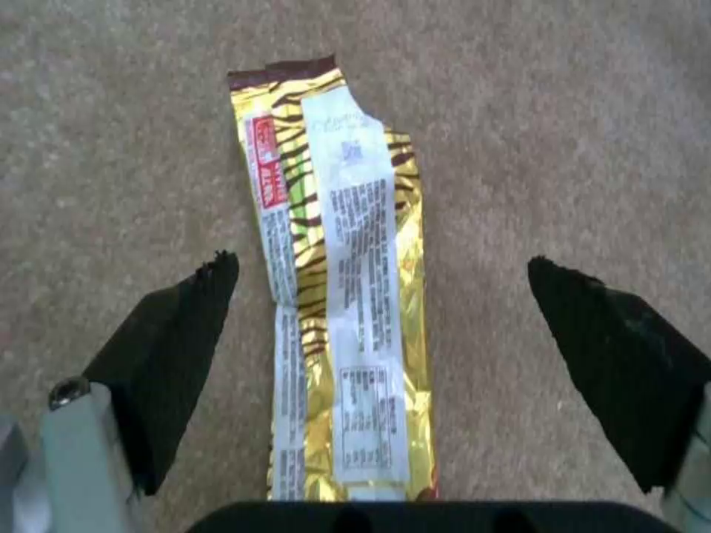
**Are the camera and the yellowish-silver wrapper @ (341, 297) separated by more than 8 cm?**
yes

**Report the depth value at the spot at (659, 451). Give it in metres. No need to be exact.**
About 0.08 m from the camera.

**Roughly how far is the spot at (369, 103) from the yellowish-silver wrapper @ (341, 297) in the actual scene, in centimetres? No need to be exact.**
Looks like 9 cm.

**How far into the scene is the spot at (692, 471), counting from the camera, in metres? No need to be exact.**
It's roughly 0.07 m from the lens.

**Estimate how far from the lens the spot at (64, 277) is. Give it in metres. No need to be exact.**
The spot at (64, 277) sits about 0.15 m away.

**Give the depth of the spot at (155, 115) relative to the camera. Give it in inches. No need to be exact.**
Approximately 7 in.

